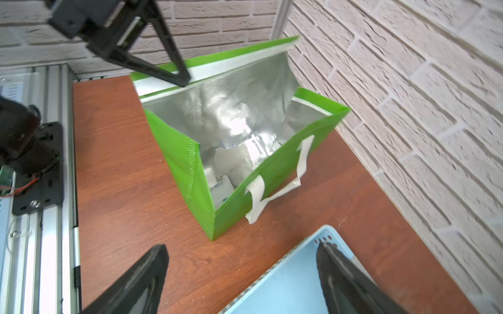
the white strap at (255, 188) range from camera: 22 centimetres
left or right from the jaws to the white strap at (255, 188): right
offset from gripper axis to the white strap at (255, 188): right: 1 centimetre, then down: 5 centimetres
